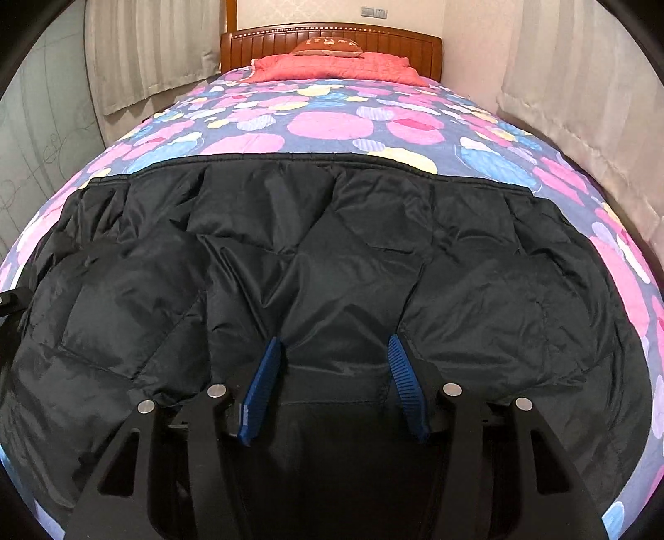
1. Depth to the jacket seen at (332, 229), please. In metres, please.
0.144 metres.
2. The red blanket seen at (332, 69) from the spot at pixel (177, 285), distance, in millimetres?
1273 millimetres.
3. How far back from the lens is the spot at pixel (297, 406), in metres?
0.094 metres.
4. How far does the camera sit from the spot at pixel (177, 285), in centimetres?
12.2 centimetres.
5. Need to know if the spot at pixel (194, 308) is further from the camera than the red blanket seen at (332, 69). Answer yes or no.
No.
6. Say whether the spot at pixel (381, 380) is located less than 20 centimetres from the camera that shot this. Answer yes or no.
Yes.
